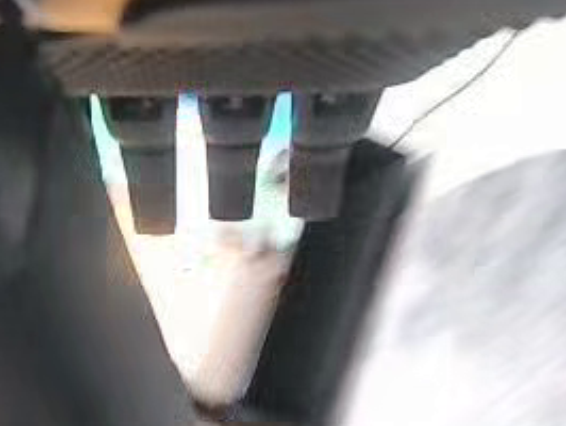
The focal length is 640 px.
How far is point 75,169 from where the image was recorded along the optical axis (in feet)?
0.208

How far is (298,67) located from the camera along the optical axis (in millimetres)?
70

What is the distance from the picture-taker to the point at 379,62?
0.070 metres

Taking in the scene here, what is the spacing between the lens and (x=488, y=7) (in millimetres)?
58

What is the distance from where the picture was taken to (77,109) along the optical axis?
6.8cm

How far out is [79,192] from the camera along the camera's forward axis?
0.064m

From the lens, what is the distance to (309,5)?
0.179ft

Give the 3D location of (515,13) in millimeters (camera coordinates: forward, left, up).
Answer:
(59, -19, 16)

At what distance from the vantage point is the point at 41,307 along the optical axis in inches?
2.20

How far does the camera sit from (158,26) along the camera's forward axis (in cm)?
5.4
